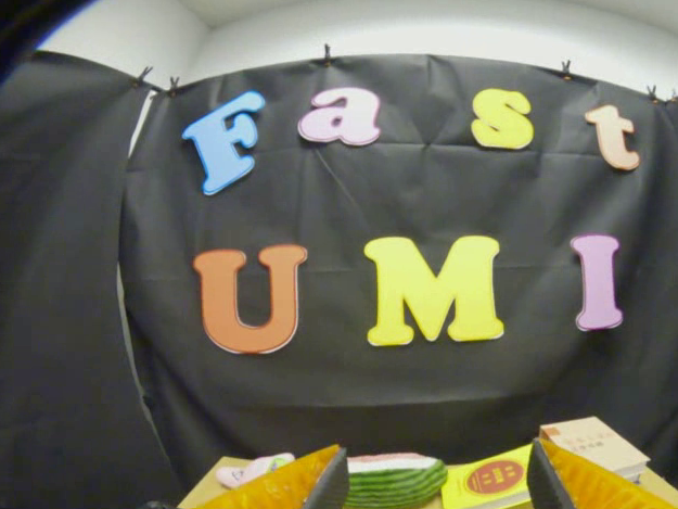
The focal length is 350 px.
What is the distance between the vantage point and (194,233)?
891mm

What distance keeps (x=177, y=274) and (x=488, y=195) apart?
0.84 metres

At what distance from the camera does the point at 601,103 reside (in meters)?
0.79

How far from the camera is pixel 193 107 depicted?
3.171 feet

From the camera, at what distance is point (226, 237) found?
0.88 metres

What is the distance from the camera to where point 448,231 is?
2.637ft

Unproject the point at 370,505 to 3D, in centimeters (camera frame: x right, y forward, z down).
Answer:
(1.9, 47.7, 51.1)

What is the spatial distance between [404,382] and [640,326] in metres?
0.70

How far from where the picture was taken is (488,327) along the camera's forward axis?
29.70 inches

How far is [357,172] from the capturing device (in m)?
0.85

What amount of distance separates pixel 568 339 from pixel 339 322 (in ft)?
1.92

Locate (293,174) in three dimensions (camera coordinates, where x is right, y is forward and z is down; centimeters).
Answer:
(-12.6, 87.7, -23.6)

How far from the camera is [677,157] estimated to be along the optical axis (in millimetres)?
703

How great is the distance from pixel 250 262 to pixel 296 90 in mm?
573

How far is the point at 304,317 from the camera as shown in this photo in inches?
32.26

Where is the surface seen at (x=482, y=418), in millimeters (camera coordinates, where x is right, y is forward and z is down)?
(339, 722, 465)

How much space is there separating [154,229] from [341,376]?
2.311ft

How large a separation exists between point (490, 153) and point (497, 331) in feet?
1.73
